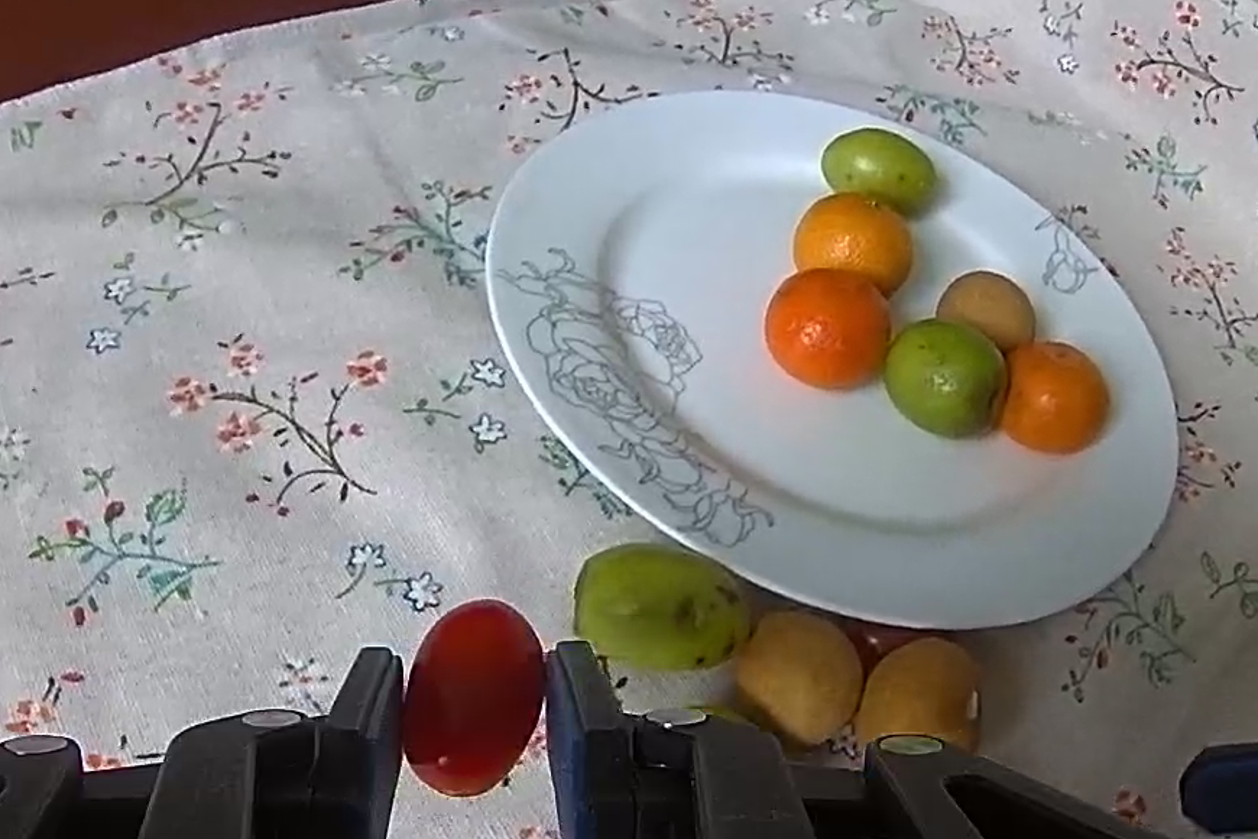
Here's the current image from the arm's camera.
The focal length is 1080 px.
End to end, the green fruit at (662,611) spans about 4 centimetres.
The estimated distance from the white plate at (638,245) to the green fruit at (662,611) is 13 centimetres.
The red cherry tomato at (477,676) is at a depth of 15 centimetres.
